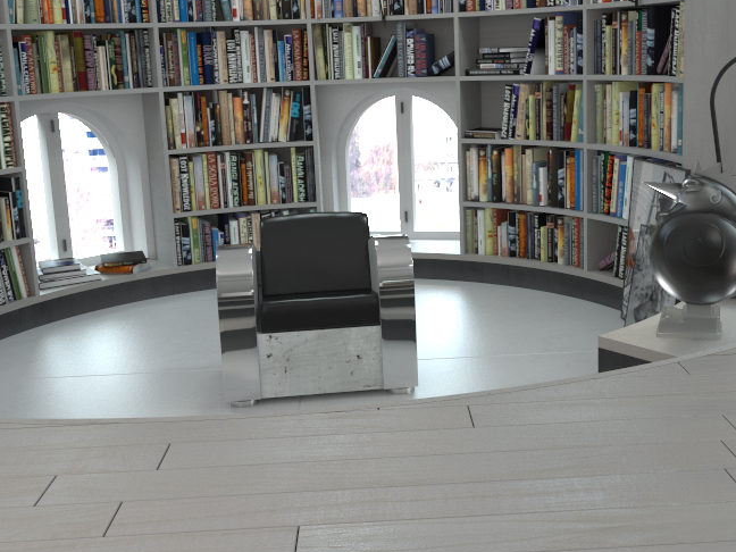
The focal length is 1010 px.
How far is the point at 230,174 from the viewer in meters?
6.40

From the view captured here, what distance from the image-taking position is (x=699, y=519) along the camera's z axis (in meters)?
1.62

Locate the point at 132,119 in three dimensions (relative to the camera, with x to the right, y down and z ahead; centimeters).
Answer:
(-148, -98, 639)

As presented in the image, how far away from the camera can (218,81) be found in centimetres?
631

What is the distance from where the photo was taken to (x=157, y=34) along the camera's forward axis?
6.02 m

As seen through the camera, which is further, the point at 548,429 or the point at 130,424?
the point at 130,424

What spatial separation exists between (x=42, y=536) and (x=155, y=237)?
197 inches

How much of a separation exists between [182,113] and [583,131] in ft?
7.99

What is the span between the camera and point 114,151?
652 centimetres

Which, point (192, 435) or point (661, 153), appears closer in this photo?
point (192, 435)

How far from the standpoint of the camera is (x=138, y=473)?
1926 millimetres

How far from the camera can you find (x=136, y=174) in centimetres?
651

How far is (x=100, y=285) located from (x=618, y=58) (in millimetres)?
3255

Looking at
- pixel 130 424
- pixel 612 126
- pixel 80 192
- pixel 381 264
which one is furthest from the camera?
pixel 80 192

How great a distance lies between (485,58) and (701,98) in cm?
176

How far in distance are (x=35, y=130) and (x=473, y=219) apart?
19747mm

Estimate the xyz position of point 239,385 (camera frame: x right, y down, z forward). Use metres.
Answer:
(-0.54, 0.46, 4.25)

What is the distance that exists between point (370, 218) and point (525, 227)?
24.2 m

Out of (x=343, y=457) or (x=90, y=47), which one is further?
(x=90, y=47)

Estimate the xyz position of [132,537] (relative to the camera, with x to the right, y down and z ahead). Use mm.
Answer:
(-382, 424, 1671)

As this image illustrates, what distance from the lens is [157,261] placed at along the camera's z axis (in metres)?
6.53

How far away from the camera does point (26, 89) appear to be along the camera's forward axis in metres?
5.59

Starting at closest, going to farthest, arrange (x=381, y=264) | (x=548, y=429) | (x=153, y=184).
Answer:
(x=548, y=429) < (x=381, y=264) < (x=153, y=184)
